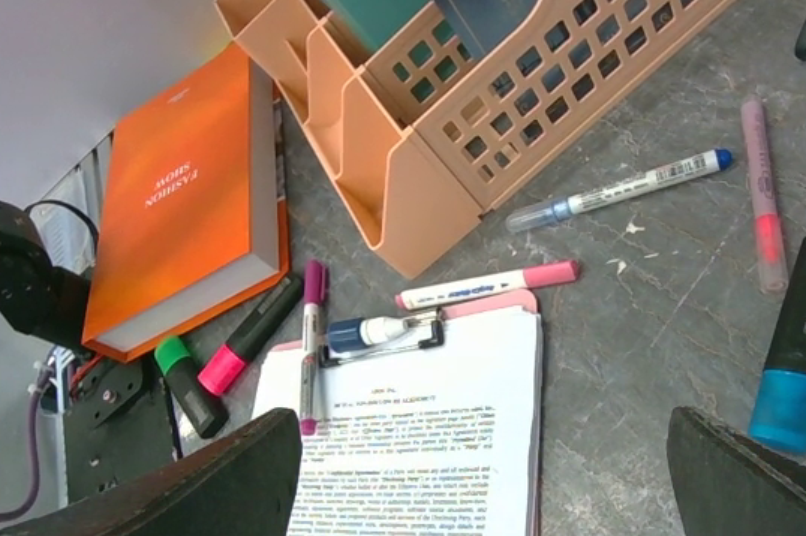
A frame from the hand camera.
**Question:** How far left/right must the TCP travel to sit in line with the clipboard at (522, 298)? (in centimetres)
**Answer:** right by 2.1 centimetres

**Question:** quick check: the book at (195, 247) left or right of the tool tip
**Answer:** left

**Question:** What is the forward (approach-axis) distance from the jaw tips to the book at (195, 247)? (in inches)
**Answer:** about 11.4 inches

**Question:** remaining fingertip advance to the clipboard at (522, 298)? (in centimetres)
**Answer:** about 18.2 centimetres

